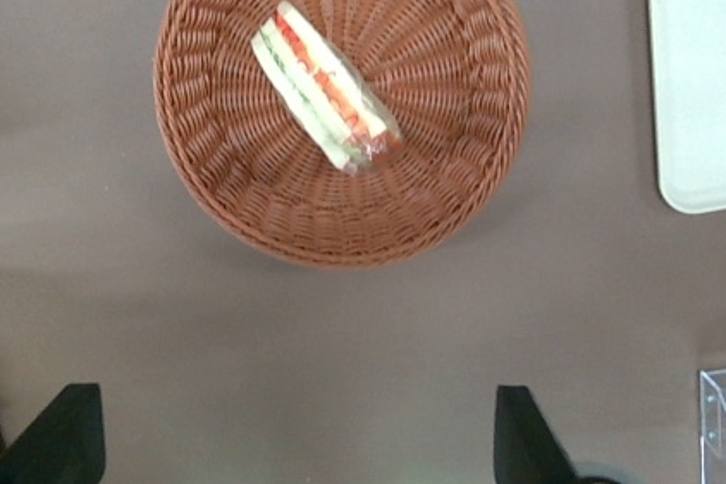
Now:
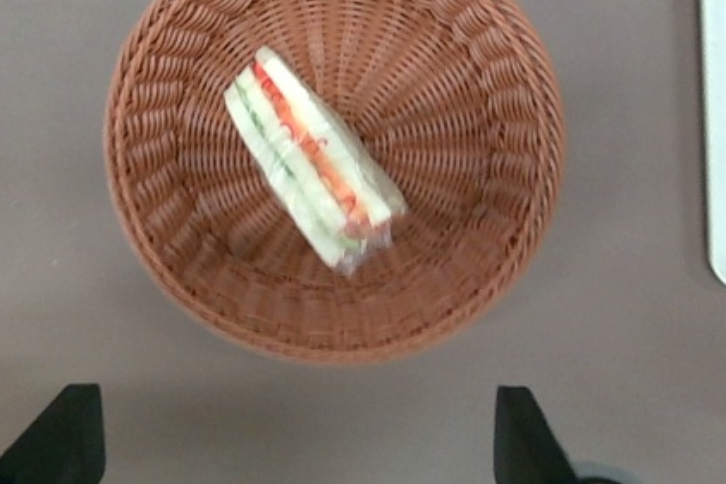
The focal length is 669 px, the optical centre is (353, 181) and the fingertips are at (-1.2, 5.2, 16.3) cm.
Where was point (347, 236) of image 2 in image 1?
[351, 145]
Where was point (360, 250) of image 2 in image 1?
[362, 159]
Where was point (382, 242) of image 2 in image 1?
[379, 149]
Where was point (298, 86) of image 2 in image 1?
[312, 31]
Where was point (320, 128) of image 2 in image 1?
[331, 63]
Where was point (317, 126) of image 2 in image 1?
[328, 62]
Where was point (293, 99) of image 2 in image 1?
[308, 41]
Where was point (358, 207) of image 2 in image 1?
[360, 122]
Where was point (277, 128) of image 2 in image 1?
[295, 64]
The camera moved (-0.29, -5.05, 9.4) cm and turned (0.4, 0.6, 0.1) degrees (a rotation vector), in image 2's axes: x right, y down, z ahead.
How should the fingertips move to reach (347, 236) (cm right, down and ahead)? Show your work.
In image 1: (351, 145)
Lens distortion: small
With the camera's turn undone = (351, 145) rotated by (-0.4, -0.6, -0.1) degrees = (344, 150)
Shift in y = 150 − 236 = -86 px
Pixels from centre = 150 − 181 = -31 px
Depth = (focal length × move down − pixels from centre × move ahead) ÷ shift = (669 × (-5.05) − (-31) × 9.4) ÷ (-86) = (-3378.45 − (-291.4)) ÷ (-86) = -3087.05 ÷ (-86) = 35.9 cm
Right of the camera = (x − centre x) × depth ÷ focal length = (347 − 353) × 35.9 ÷ 669 = -0.3 cm
Down from the camera = (y − centre y) × depth ÷ focal length = (236 − 181) × 35.9 ÷ 669 = 3.0 cm
From the fingertips = (right, down, depth) − fingertips = (-0.3, 3.0, 35.9) − (-1.2, 5.2, 16.3) = (0.9, -2.2, 19.6) cm
If I closed now, would that point be between the fingertips? no
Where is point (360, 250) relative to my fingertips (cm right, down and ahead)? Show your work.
In image 1: (362, 159)
Lens distortion: small
With the camera's turn undone = (362, 159) rotated by (-0.4, -0.6, -0.1) degrees = (355, 164)
Shift in y = 164 − 250 = -86 px
Pixels from centre = 164 − 181 = -17 px
Depth = (focal length × move down − pixels from centre × move ahead) ÷ shift = (669 × (-5.05) − (-17) × 9.4) ÷ (-86) = (-3378.45 − (-159.8)) ÷ (-86) = -3218.65 ÷ (-86) = 37.4 cm
Right of the camera = (x − centre x) × depth ÷ focal length = (360 − 353) × 37.4 ÷ 669 = 0.4 cm
Down from the camera = (y − centre y) × depth ÷ focal length = (250 − 181) × 37.4 ÷ 669 = 3.9 cm
From the fingertips = (right, down, depth) − fingertips = (0.4, 3.9, 37.4) − (-1.2, 5.2, 16.3) = (1.6, -1.3, 21.1) cm
If I closed now, would that point be between the fingertips? no
